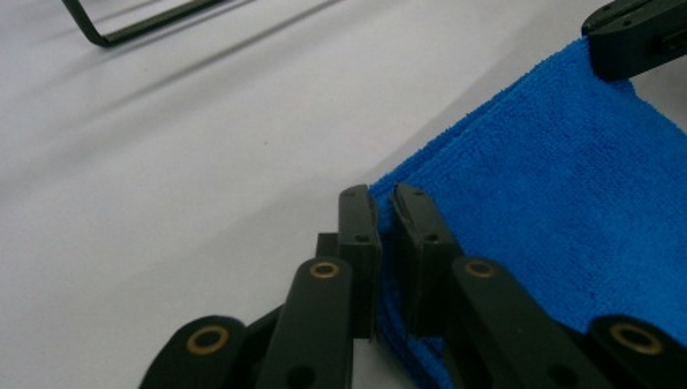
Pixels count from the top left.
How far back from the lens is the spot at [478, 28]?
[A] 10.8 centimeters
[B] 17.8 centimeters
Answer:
B
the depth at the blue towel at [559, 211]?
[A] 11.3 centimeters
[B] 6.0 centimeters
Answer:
A
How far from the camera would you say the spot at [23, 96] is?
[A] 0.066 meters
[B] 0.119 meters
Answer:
B
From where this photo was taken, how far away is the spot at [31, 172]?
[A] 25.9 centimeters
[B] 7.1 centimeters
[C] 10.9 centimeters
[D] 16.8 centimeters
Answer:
C
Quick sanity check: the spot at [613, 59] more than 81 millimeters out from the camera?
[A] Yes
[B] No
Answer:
A
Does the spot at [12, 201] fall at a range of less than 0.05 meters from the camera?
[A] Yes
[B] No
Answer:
B
